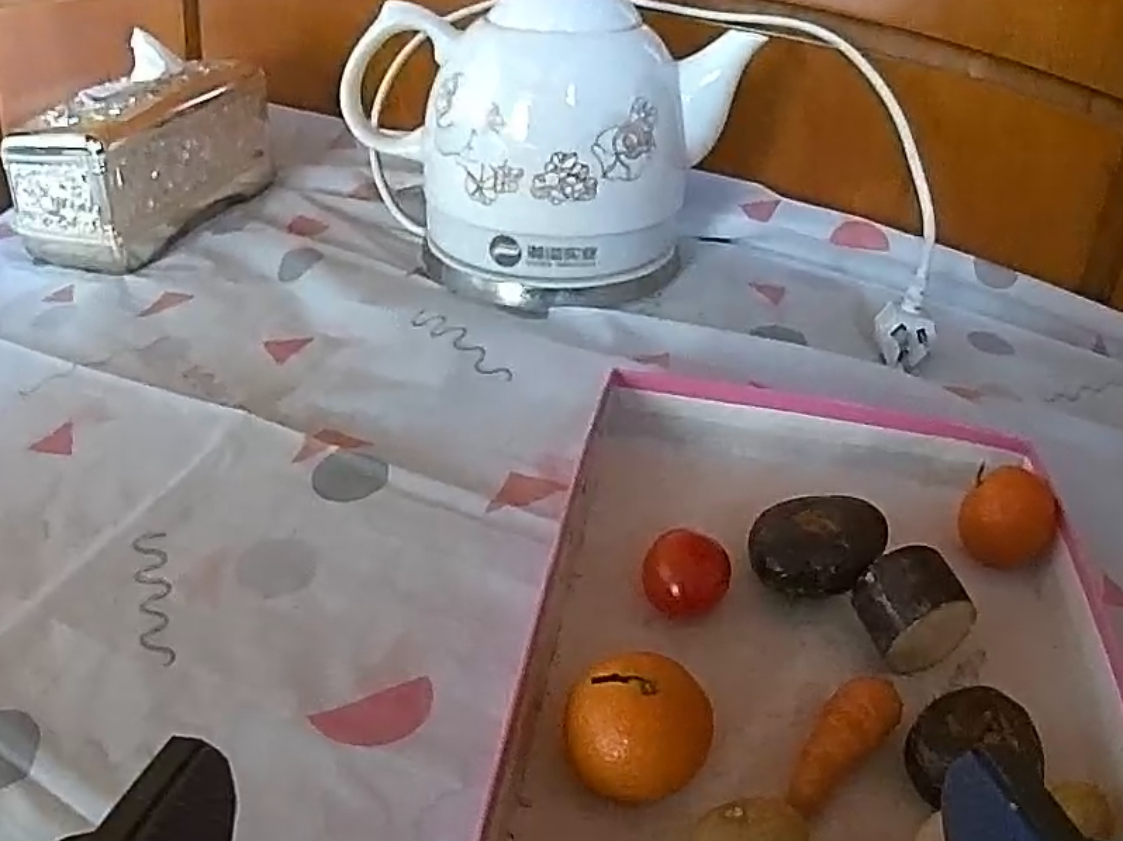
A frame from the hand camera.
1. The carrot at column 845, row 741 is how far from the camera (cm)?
22.8
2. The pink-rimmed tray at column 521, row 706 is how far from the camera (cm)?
22.0
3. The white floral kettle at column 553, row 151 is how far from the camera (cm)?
40.6
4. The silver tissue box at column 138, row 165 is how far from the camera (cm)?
45.6
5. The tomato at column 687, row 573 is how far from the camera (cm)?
27.0
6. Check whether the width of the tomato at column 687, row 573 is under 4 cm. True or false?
true
